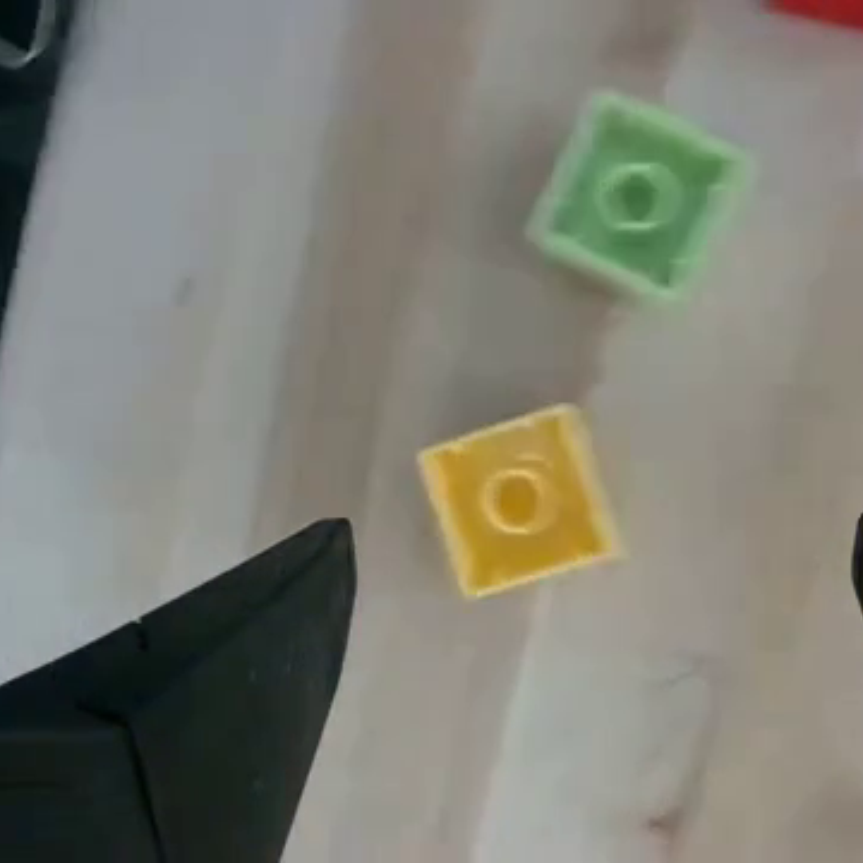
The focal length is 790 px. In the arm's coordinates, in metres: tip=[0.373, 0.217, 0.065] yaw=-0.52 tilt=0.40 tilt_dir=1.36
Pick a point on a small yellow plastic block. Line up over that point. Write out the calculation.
Small yellow plastic block: pixel (518, 502)
Going straight down, the gripper lands at: (635, 514)
Error right in the picture ~ -0.023 m
Error up in the picture ~ 0.004 m
Picture right, in the arm's axes = (cos(yaw), sin(yaw)) = (cos(-0.52), sin(-0.52)) = (0.868, -0.497)
Picture up, in the arm's axes = (-sin(yaw), cos(yaw)) = (0.497, 0.868)
Move = error right * picture right + error up * picture up = -0.023 * (0.868, -0.497) + 0.004 * (0.497, 0.868) = (-0.018, 0.015) m
Goal = tip + move = (0.373, 0.217) + (-0.018, 0.015) = (0.355, 0.232) m
Distance to move = sqrt((-0.018)**2 + 0.015**2) = 0.023 m
Lined up already (within 0.02 m)? 0.023 >= 0.02, so no
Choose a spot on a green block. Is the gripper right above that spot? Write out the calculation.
Green block: pixel (646, 183)
Going straight down, the gripper lands at: (635, 514)
Error right in the picture ~ 0.003 m
Error up in the picture ~ 0.067 m
Picture right, in the arm's axes = (cos(yaw), sin(yaw)) = (cos(-0.52), sin(-0.52)) = (0.868, -0.497)
Picture up, in the arm's axes = (-sin(yaw), cos(yaw)) = (0.497, 0.868)
Move = error right * picture right + error up * picture up = 0.003 * (0.868, -0.497) + 0.067 * (0.497, 0.868) = (0.036, 0.057) m
Goal = tip + move = (0.373, 0.217) + (0.036, 0.057) = (0.409, 0.274) m
Distance to move = sqrt(0.036**2 + 0.057**2) = 0.067 m
Lined up (within 0.02 m)? 0.067 >= 0.02, so no
